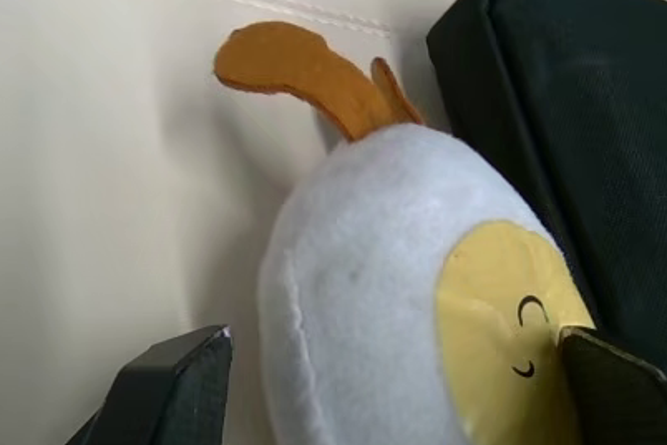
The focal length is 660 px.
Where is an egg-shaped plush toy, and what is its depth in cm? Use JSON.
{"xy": [420, 432], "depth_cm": 8.9}
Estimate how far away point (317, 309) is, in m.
0.096
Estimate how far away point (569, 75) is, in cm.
15.5
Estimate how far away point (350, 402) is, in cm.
9.0
